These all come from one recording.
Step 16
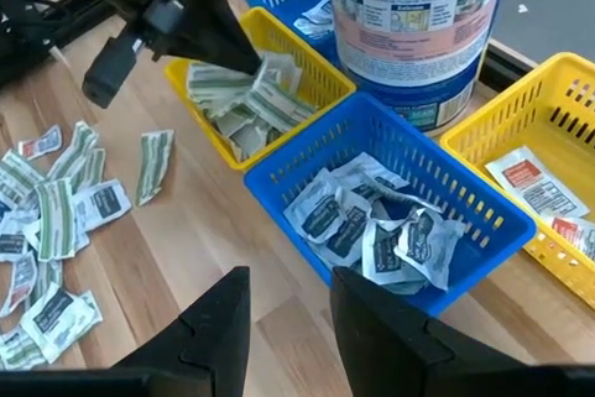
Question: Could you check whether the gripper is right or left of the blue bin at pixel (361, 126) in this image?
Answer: left

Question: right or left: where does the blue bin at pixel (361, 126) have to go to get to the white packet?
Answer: right

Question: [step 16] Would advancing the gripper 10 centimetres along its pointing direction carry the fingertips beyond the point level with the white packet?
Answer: No

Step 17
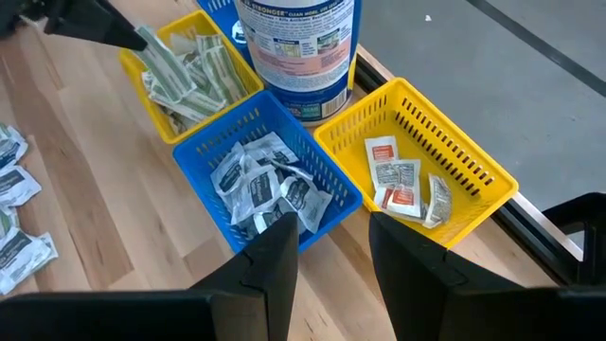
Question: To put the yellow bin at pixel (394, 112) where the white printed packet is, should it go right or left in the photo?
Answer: left

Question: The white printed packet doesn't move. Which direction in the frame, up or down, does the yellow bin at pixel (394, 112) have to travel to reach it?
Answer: down

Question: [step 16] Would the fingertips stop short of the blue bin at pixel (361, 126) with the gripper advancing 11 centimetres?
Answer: Yes

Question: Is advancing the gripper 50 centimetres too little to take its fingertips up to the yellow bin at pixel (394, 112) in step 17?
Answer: No

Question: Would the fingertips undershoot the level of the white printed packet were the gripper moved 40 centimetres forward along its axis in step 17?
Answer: No

